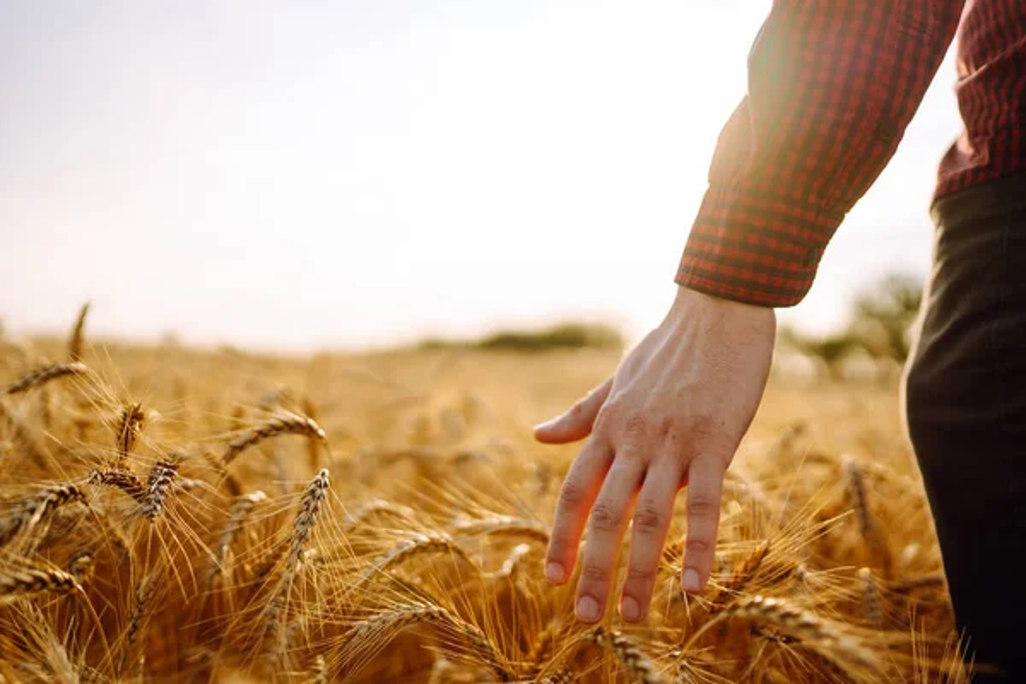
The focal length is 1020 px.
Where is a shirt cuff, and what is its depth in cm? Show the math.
Location: (754, 247)
Edge pixels: (681, 259), (831, 236)
Size in the image = sqrt((831 - 681)^2 + (259 - 236)^2) = 152 px
Real size ≈ 9.5 cm
Depth = focal length * real size / size in the image = 1020 * 9.5 / 152 = 63.8 cm
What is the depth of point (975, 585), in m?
0.65
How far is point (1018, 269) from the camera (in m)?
0.63
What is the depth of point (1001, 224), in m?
0.65
